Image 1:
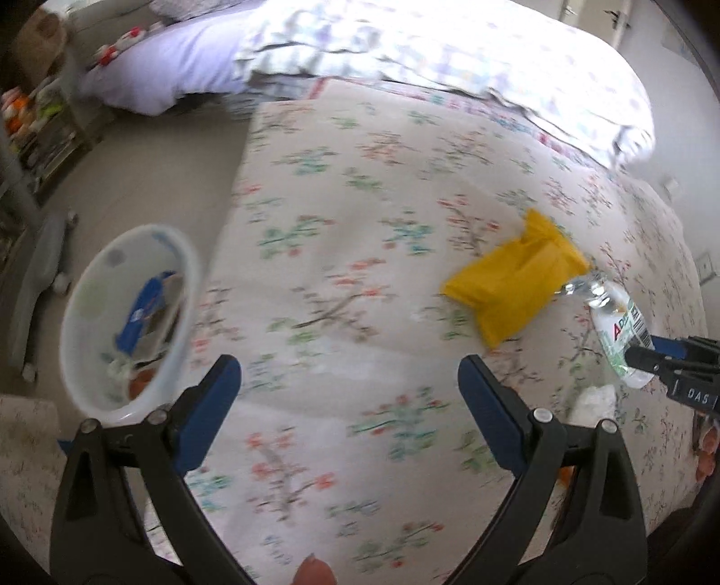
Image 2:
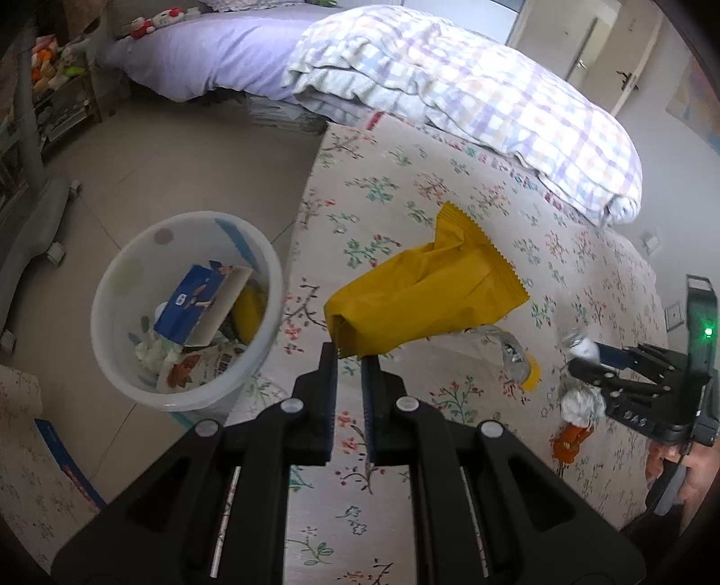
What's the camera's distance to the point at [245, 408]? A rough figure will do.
161mm
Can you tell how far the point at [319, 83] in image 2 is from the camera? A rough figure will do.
381mm
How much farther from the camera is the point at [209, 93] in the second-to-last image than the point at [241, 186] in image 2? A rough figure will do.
107mm
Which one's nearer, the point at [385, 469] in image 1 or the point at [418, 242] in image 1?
the point at [385, 469] in image 1
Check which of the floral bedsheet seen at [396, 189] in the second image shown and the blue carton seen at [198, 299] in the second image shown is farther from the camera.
the floral bedsheet
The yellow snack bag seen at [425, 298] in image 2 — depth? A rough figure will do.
111mm
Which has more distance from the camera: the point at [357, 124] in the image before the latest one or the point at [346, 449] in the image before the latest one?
the point at [357, 124] in the image before the latest one
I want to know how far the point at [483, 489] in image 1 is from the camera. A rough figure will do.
118mm
